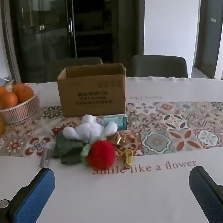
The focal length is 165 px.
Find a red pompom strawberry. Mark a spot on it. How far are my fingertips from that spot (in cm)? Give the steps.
Where the fingertips would meet: pixel (123, 166), depth ≈ 12.9 cm
Red pompom strawberry: pixel (100, 154), depth ≈ 37.5 cm
Forward = object depth − fingertip depth = 37.5 − 12.9 = 24.6 cm
Right of the fingertips ≈ -5.1 cm
Down from the fingertips ≈ 4.1 cm
Straight-line distance = √(forward² + right² + down²) = √(24.6² + (-5.1)² + 4.1²) = 25.5 cm
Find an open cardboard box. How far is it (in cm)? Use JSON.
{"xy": [93, 92], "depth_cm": 54.1}
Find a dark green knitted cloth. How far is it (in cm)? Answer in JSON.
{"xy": [67, 149], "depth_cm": 41.3}
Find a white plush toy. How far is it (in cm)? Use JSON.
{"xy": [90, 129], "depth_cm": 45.1}
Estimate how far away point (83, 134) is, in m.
0.45
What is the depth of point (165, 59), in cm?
96.0
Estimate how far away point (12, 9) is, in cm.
123.2
